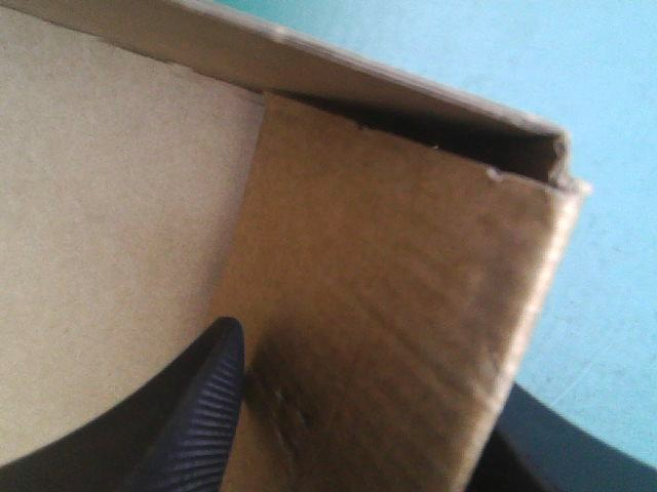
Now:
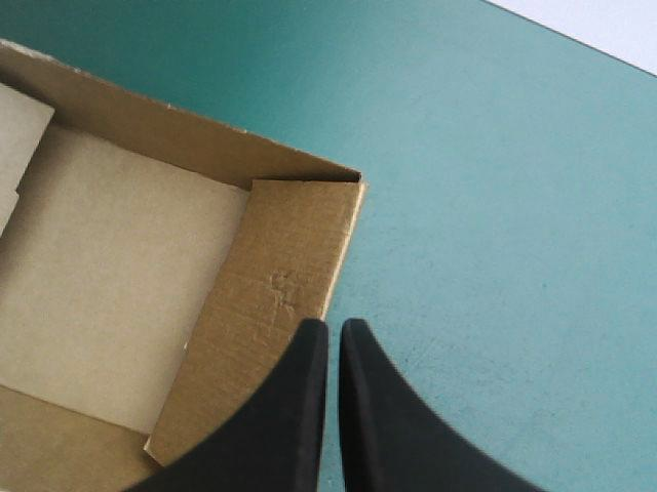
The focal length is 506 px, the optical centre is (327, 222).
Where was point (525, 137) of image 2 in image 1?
out of view
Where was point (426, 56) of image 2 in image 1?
out of view
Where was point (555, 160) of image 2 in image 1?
out of view
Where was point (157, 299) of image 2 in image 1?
[56, 306]
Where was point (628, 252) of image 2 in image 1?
out of view
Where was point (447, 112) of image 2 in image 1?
out of view
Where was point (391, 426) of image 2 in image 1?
on the gripper
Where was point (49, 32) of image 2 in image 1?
out of view
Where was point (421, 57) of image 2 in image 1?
out of view
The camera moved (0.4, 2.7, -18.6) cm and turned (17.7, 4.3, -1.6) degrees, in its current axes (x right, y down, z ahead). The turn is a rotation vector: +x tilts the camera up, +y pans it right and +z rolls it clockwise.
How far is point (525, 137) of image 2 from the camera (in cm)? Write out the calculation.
In image 1: out of view, so can't triangulate
Depth by eye: about 40.4 cm
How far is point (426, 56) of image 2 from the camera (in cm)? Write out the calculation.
In image 1: out of view, so can't triangulate
Depth by eye: about 41.7 cm
